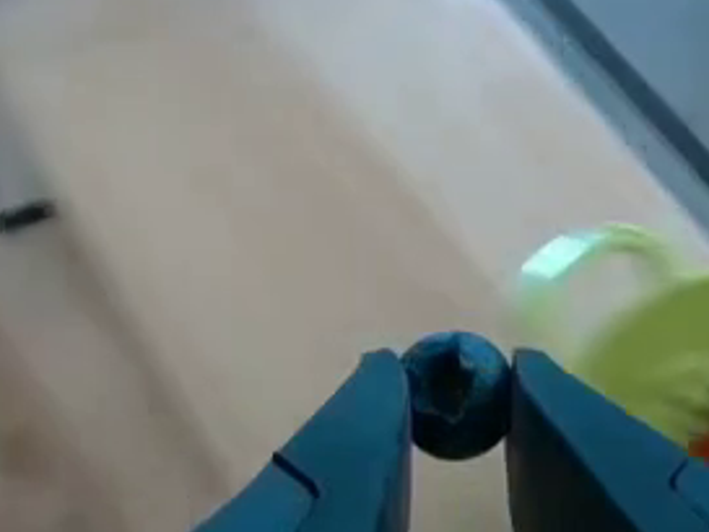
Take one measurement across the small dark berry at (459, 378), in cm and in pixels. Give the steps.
Physical span ≈ 1.5 cm
Endpoints: (454, 334), (468, 458)
Apparent span = √((468 − 454)² + (458 − 334)²) = 125 px
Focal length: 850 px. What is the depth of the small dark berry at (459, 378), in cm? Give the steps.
Distance from the camera = focal length × physical span / apparent span = 850 × 1.5 / 125 = 10.2 cm
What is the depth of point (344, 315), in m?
0.266
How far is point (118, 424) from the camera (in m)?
0.376
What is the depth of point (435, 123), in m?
0.313
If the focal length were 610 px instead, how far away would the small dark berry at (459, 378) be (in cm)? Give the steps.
Distance from the camera = focal length × physical span / apparent span = 610 × 1.5 / 125 = 7.3 cm
